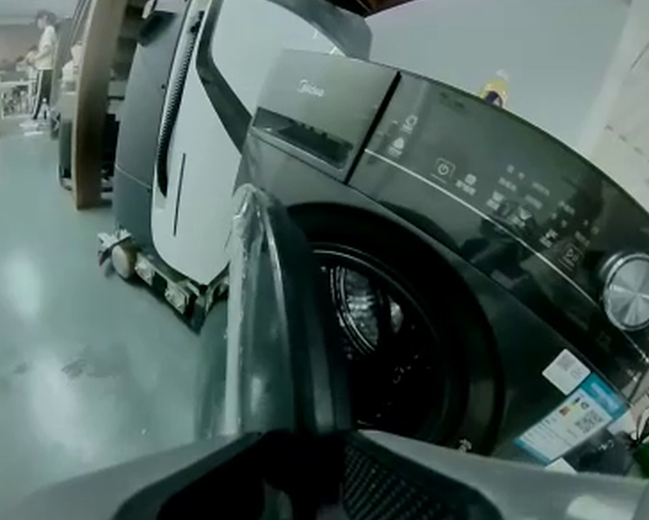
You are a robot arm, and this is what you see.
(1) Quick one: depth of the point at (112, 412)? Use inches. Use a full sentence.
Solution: The depth of the point at (112, 412) is 20.7 inches.
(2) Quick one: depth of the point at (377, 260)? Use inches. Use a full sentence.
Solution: The depth of the point at (377, 260) is 12.0 inches.
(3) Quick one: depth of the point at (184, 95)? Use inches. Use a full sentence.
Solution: The depth of the point at (184, 95) is 22.9 inches.
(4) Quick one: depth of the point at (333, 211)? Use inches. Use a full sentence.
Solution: The depth of the point at (333, 211) is 12.4 inches.
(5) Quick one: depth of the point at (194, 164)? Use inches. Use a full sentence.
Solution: The depth of the point at (194, 164) is 24.7 inches.
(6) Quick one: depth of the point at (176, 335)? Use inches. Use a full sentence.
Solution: The depth of the point at (176, 335) is 32.5 inches.
